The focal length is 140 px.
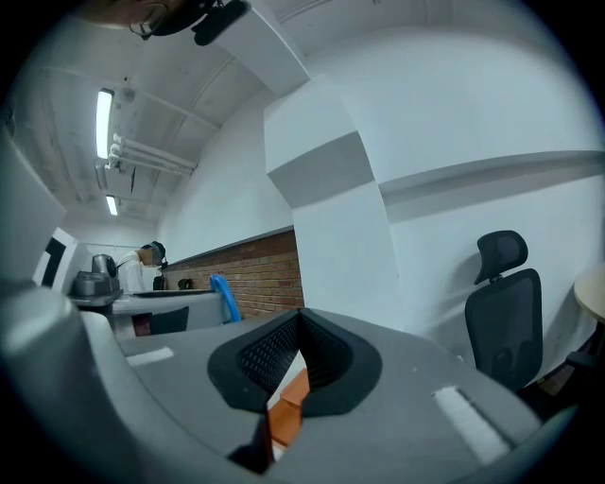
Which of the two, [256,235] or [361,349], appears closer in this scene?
[361,349]

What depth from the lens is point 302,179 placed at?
572mm

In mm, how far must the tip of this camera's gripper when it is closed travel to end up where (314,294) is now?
543

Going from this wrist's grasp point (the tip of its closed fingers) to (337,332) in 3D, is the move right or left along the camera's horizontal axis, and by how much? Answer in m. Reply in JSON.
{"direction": "right", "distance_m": 0.026}

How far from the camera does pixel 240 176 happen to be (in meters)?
1.04

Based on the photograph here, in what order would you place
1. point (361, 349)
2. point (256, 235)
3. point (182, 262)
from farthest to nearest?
point (182, 262), point (256, 235), point (361, 349)

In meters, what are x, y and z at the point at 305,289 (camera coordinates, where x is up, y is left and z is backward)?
(-0.233, -0.014, -0.634)

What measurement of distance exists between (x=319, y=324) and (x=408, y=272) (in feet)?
2.28

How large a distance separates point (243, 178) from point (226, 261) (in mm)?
805

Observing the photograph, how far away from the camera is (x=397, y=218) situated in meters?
0.61

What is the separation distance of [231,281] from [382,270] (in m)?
1.28

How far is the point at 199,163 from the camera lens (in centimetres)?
167.9

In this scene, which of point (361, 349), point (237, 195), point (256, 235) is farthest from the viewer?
point (237, 195)

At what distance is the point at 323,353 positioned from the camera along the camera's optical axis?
0.07 meters

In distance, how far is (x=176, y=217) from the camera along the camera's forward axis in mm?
2098

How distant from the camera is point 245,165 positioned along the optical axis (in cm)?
102.8

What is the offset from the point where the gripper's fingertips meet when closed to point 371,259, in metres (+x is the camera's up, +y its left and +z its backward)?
(-0.023, -0.261, -0.393)

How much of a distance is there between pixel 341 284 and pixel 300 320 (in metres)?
0.50

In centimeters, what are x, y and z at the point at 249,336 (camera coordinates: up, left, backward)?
(-5.0, 2.8, -6.3)

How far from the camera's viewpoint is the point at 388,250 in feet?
1.54

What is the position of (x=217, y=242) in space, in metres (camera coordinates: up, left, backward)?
(-0.030, 0.746, -1.149)

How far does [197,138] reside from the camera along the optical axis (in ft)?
5.05

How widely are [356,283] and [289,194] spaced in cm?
47.9

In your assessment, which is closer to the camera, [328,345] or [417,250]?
[328,345]

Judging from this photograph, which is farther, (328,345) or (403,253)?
(403,253)

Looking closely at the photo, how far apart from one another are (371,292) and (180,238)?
257.6 cm

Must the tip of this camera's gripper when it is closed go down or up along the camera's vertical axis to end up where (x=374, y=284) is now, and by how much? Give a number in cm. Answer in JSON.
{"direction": "down", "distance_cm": 11.4}
